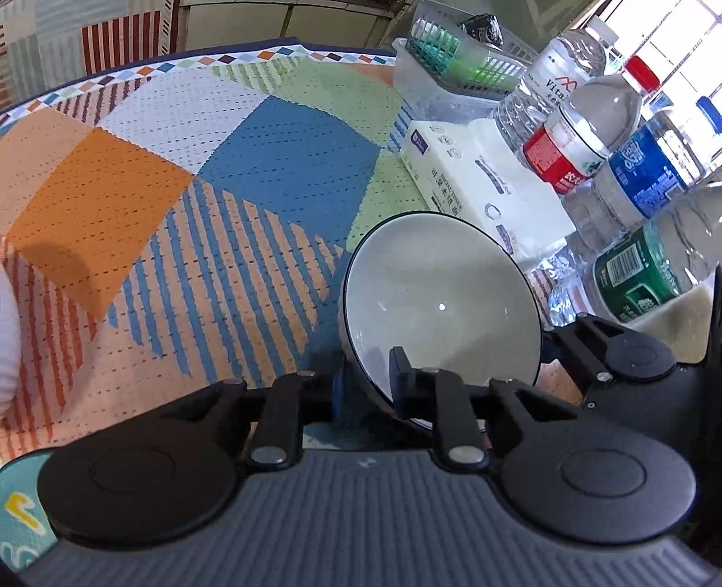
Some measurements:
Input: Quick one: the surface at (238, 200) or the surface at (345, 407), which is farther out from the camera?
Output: The surface at (238, 200).
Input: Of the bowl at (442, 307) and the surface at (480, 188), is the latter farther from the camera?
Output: Yes.
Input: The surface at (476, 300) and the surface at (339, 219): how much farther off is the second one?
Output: 0.049 m.
